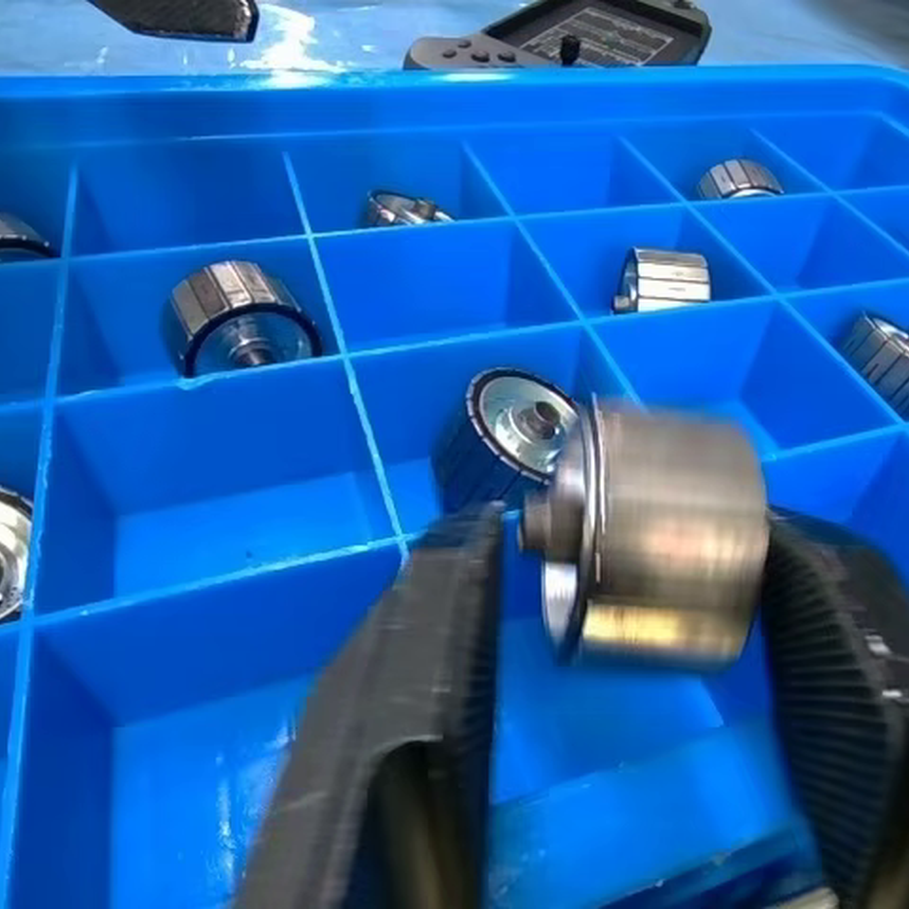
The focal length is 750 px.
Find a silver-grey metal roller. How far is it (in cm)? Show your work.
Location: (231, 317)
Endpoints: (163, 325), (296, 304)
Span in the image = √((296 − 163)² + (325 − 304)²) = 135 px
Actual span ≈ 3.2 cm
Distance from the camera = focal length × actual span ÷ span in the image = 750 × 3.2 ÷ 135 = 17.8 cm
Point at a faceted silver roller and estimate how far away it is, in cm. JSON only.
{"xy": [896, 360], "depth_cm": 19.7}
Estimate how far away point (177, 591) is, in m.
0.116
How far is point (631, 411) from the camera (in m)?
0.096
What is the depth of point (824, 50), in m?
0.491
